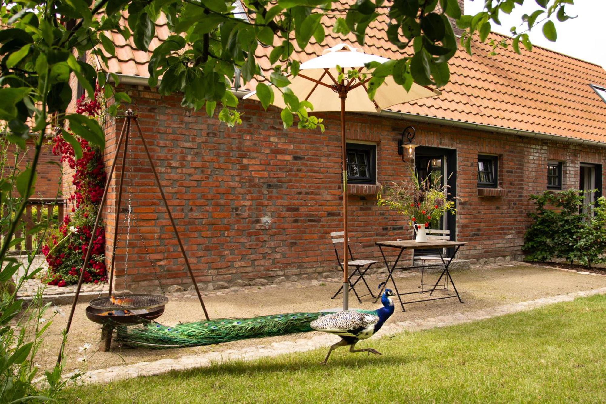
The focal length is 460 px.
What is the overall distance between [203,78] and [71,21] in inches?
348

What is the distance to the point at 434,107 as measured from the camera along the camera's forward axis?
370 inches

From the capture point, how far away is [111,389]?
3.24m

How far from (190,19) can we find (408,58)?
740mm

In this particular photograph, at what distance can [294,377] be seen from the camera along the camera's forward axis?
3.59 metres

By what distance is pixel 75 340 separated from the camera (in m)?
4.54

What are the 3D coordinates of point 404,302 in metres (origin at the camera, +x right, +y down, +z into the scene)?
(1.39, 1.38, 6.30)

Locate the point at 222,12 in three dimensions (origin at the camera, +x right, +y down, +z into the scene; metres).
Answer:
(-0.25, -0.59, 1.44)

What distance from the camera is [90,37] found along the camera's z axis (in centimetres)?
167

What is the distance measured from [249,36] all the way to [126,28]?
0.98 metres

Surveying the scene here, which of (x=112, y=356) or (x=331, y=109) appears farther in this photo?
(x=331, y=109)

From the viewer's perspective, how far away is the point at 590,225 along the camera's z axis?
32.9 ft

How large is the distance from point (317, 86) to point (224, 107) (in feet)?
9.38

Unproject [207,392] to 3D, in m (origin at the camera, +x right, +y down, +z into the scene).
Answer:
(-0.67, 1.35, 3.26)

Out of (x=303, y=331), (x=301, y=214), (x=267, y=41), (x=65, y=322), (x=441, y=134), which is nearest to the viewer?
(x=267, y=41)

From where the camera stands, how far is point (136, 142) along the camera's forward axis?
650cm

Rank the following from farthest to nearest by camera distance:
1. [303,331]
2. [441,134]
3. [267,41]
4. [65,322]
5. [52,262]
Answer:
[441,134] → [52,262] → [65,322] → [303,331] → [267,41]

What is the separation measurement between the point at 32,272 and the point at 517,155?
10.8 meters

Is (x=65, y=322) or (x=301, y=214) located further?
(x=301, y=214)

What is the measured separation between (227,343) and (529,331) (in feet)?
10.5

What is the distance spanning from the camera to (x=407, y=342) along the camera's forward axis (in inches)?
179

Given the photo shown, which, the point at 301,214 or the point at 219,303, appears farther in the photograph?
the point at 301,214

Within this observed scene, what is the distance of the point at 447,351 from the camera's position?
167 inches
